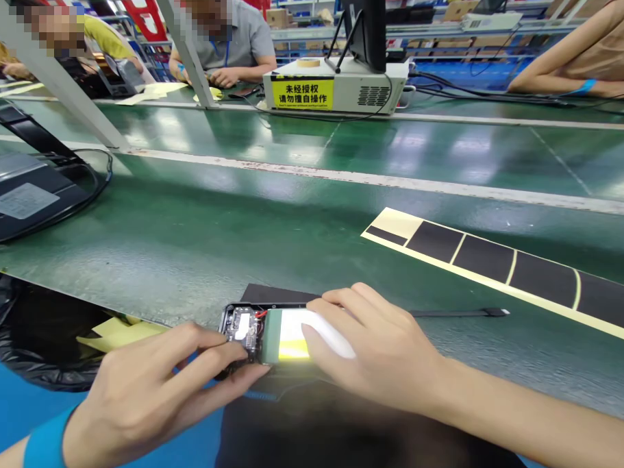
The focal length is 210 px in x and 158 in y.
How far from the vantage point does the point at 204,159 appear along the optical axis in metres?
0.498

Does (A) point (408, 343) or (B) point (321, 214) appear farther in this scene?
(B) point (321, 214)

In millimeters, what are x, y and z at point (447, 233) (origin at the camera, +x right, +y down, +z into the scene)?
(209, -2, 358)

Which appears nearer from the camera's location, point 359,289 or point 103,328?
point 359,289

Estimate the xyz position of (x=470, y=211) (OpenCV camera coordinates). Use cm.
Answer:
(26.9, -5.2, 39.5)

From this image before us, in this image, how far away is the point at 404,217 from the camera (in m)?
0.376

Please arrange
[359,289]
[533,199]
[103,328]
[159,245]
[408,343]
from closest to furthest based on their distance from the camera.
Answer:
[408,343] → [359,289] → [159,245] → [533,199] → [103,328]

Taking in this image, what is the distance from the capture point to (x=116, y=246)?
1.060 feet

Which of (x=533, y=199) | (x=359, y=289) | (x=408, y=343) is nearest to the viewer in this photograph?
(x=408, y=343)

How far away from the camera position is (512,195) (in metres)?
0.434

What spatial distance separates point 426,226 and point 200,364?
0.369 m

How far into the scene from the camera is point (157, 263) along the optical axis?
299mm

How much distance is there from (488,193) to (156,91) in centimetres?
146.8

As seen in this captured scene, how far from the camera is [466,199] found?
0.417 metres

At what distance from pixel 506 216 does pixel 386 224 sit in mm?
210

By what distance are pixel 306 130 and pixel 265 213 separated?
2.072 feet

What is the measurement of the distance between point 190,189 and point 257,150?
198.25 inches

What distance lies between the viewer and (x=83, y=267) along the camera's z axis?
292mm

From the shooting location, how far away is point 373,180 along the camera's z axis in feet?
1.489

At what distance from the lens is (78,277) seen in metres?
0.280

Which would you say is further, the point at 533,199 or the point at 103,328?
the point at 103,328

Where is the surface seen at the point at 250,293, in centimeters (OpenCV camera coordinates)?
(-8.0, 10.1, 26.9)

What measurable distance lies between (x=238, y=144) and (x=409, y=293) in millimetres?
1353
